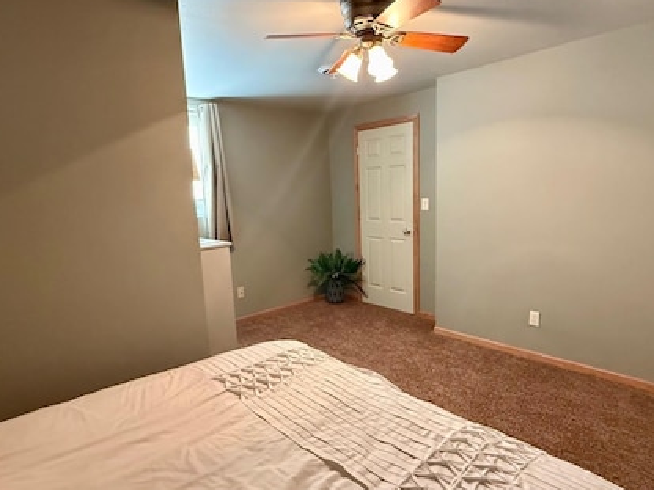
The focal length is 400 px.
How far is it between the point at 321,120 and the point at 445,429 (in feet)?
13.7

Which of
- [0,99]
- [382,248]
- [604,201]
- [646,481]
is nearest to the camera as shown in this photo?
[0,99]

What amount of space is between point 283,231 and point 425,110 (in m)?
1.97

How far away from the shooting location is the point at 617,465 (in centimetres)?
196

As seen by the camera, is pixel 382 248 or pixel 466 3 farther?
pixel 382 248

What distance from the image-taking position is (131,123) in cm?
184

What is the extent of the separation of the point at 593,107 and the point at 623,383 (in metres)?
1.85

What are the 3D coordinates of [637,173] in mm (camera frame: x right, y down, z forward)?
(1937, -442, 2592)

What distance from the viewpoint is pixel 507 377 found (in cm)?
287

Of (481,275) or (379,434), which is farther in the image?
(481,275)

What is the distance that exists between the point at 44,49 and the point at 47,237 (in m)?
0.76

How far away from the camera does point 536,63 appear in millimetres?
2931

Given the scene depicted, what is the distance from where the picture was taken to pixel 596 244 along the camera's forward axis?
110 inches

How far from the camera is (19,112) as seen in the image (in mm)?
1566

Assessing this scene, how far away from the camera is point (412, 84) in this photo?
3727mm

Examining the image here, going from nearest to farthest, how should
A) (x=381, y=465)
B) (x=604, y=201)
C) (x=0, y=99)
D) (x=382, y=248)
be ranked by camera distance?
(x=381, y=465)
(x=0, y=99)
(x=604, y=201)
(x=382, y=248)

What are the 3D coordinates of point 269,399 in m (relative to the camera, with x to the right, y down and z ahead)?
(-0.21, 0.58, 1.47)

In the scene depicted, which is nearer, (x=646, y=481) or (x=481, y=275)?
(x=646, y=481)

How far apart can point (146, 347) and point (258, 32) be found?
185cm

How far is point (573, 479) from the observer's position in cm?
103

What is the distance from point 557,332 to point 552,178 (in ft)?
3.73

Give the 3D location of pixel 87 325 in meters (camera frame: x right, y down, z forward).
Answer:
(-1.08, 0.37, 1.77)

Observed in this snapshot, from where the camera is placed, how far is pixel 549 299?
3.06 meters
